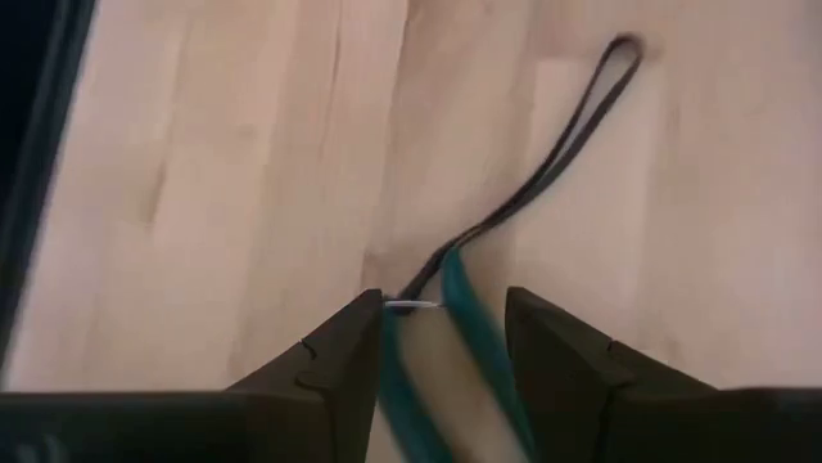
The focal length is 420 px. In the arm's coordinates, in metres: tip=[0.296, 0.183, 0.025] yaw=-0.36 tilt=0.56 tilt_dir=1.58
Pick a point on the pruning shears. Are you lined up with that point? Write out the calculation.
Pruning shears: pixel (478, 329)
Spot straight below the gripper: (458, 302)
Error right in the picture ≈ 0.006 m
Error up in the picture ≈ -0.008 m
Picture right, in the arm's axes = (cos(yaw), sin(yaw)) = (cos(-0.36), sin(-0.36)) = (0.936, -0.352)
Picture up, in the arm's axes = (-sin(yaw), cos(yaw)) = (0.352, 0.936)
Move = error right × picture right + error up × picture up = 0.006 × (0.936, -0.352) + (-0.008) × (0.352, 0.936) = (0.003, -0.010) m
Goal = tip + move = (0.296, 0.183) + (0.003, -0.010) = (0.299, 0.173) m
Length of the move = √(0.003² + (-0.010)²) = 0.010 m
Lined up (within 0.02 m)? 0.010 < 0.02, so yes
